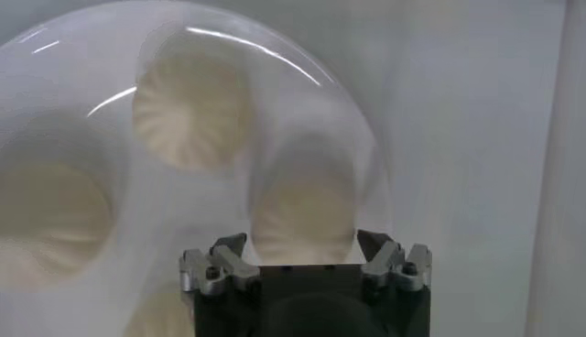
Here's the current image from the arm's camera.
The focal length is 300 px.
point 435,103 depth beyond point 149,13 (millimeters): 81
point 511,104 camera depth (millimeters): 295
point 175,96 z-depth (millimeters): 198
more distant: point 200,176 or point 461,184: point 461,184
point 373,220 range from camera (millimeters): 253
distance from point 175,96 to point 200,176 (millimeters): 64
